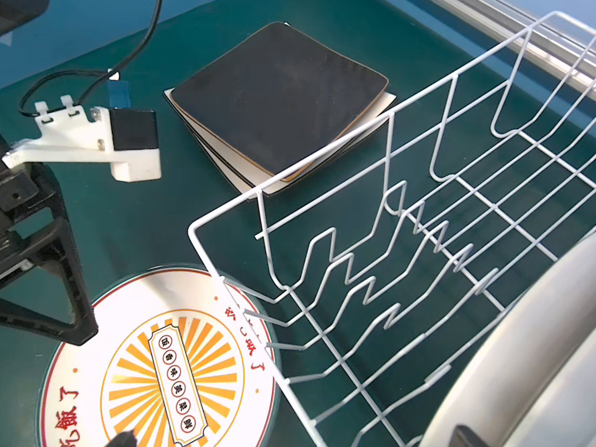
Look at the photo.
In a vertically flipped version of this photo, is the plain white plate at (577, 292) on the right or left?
right
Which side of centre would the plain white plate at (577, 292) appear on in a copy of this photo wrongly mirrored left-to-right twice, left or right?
right
